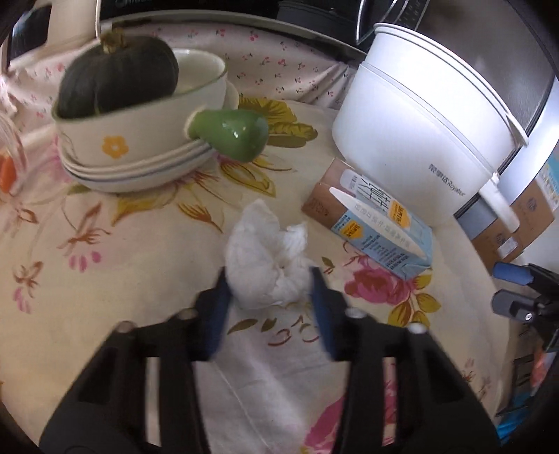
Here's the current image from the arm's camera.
The crumpled white tissue at (265,258) measures 4.4 cm across.
The dark squash at (115,73) appears at a camera distance of 8.1 cm.
